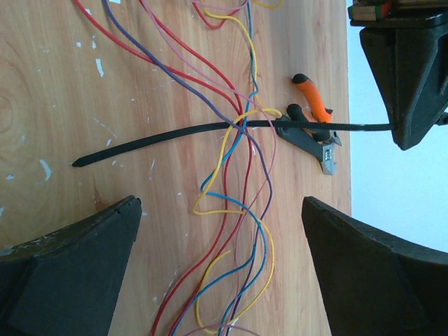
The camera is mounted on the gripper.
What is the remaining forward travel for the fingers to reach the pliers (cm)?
18.1 centimetres.

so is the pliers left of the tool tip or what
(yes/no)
No.

